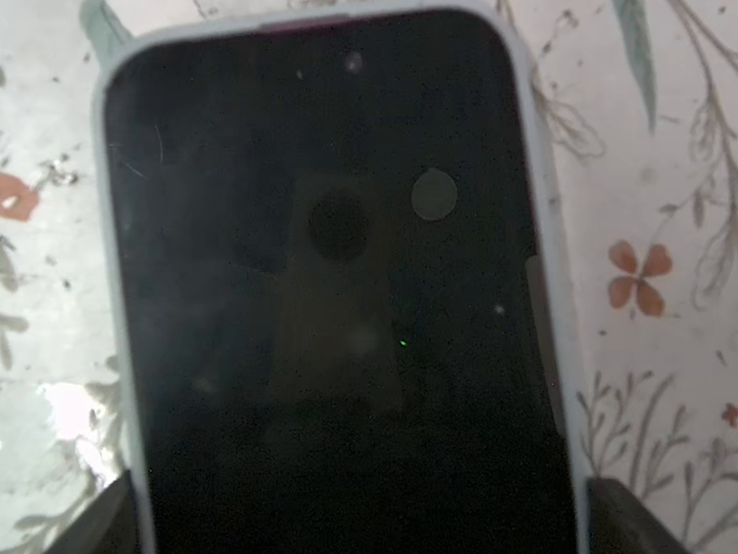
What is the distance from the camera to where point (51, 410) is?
0.336 feet

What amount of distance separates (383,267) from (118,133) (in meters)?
0.053

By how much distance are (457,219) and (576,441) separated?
4.5 centimetres

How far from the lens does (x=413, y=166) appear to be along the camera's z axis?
97 millimetres

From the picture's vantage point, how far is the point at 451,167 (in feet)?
0.320

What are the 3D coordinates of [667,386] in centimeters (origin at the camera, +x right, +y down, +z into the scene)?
(5.8, 1.9, 10.9)

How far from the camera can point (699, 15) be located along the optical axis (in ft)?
0.341

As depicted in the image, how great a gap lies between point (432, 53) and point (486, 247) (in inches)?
1.36

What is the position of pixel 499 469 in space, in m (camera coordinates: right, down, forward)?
(0.024, 0.032, 0.104)

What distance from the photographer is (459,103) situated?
9.6 cm

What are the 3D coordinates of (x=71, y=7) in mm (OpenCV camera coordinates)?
(-56, -48, 97)

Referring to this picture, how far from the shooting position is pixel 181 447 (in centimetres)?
10.1

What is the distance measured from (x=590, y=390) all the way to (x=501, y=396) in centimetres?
1.9

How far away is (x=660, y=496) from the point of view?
0.362 ft

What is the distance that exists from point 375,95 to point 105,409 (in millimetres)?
72

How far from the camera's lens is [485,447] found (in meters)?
0.103

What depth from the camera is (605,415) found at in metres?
0.109

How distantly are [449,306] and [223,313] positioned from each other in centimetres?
4.0
